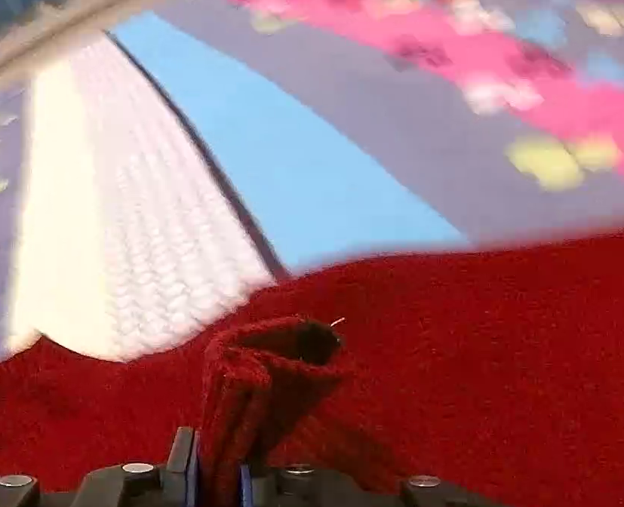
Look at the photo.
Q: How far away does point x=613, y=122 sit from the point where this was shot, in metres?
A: About 0.375 m
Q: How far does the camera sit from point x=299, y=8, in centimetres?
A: About 81.7 cm
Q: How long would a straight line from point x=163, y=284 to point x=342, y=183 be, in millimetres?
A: About 142 mm
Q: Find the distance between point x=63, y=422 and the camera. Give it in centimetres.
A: About 26.6 cm
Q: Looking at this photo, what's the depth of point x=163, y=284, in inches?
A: About 14.4 in
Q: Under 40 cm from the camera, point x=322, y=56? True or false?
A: False
